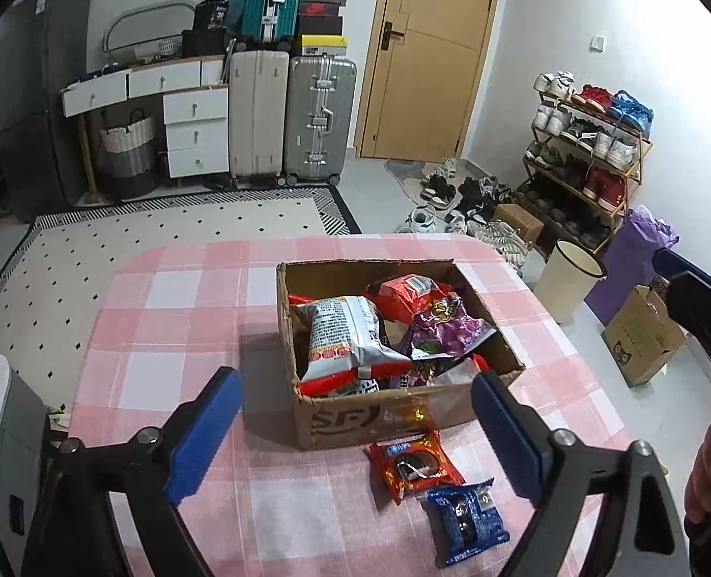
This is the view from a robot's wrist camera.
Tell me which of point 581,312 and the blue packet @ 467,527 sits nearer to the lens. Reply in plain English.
The blue packet @ 467,527 is in front.
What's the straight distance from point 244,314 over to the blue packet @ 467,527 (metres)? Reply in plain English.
Close to 0.40 meters.
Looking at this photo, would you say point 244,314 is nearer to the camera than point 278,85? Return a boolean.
True
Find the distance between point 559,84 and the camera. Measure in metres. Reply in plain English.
The depth is 1.35 meters.
